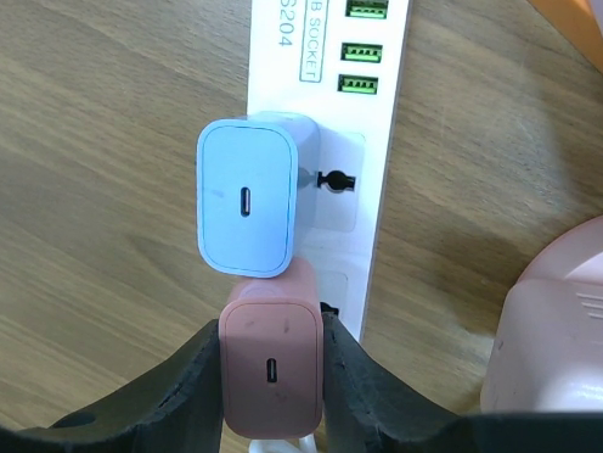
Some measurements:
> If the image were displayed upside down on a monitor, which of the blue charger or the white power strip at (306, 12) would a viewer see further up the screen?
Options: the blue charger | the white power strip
the blue charger
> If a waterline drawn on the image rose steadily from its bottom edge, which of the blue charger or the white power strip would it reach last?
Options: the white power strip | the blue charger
the white power strip
